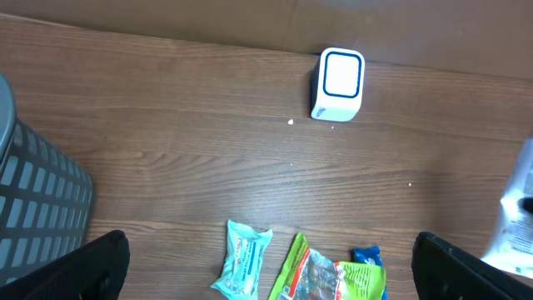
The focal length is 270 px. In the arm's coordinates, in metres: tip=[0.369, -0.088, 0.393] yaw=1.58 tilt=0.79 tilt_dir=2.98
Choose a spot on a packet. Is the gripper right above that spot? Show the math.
Packet: pixel (237, 282)
Going straight down, the gripper lands at: (228, 241)
Offset right in the picture ≈ 0.017 m
Offset up in the picture ≈ -0.061 m
Picture right, in the arm's axes = (cos(yaw), sin(yaw)) = (cos(1.58), sin(1.58)) = (-0.009, 1.000)
Picture up, in the arm's axes = (-sin(yaw), cos(yaw)) = (-1.000, -0.009)
Move = offset right * picture right + offset up * picture up = 0.017 * (-0.009, 1.000) + (-0.061) * (-1.000, -0.009) = (0.061, 0.018) m
New position = tip + move = (0.369, -0.088) + (0.061, 0.018) = (0.430, -0.070) m
Length of the move = sqrt(0.061^2 + 0.018^2) = 0.064 m
Lined up (within 0.02 m)? 0.064 >= 0.02, so no
